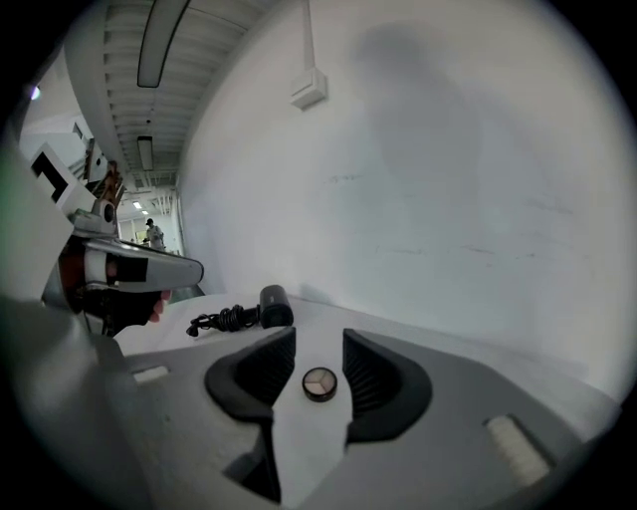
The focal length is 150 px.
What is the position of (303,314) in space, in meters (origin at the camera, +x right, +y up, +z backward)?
(-0.047, -0.151, -0.362)

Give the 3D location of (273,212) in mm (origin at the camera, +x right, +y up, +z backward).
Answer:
(-157, 135, -466)

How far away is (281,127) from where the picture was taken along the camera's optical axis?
0.371 meters

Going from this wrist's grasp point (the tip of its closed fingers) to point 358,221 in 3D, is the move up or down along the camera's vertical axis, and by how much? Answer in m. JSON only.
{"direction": "up", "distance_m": 0.122}

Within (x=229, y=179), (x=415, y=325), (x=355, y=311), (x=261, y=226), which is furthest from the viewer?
(x=229, y=179)

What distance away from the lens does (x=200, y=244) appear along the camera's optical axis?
1286mm

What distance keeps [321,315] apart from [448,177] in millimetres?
383

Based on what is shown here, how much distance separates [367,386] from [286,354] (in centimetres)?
5.4

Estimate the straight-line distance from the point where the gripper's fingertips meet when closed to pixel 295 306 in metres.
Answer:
0.312

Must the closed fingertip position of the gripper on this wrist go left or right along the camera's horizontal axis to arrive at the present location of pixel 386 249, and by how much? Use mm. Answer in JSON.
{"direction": "right", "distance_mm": 135}

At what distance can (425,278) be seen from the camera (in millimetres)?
249

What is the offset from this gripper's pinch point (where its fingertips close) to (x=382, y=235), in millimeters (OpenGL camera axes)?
(127, 90, -177)

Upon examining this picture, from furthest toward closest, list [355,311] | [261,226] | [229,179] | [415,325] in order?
1. [229,179]
2. [261,226]
3. [355,311]
4. [415,325]

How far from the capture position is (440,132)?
0.175 meters

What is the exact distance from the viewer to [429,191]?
0.708 ft

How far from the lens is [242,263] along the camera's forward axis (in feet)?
2.263

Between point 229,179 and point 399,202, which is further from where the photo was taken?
point 229,179

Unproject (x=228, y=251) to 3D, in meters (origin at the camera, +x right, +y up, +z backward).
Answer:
(-0.537, 0.016, -0.787)

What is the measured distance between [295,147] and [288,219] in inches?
8.03

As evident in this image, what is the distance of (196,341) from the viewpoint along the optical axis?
0.248 meters

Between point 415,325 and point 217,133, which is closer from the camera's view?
point 415,325

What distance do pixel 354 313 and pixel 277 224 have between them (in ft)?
1.137

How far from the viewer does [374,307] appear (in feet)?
1.060

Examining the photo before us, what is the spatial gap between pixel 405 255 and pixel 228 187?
0.807 m

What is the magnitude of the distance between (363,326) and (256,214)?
1.659 ft

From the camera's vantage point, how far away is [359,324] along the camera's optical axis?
12.13 inches

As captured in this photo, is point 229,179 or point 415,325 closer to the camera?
point 415,325
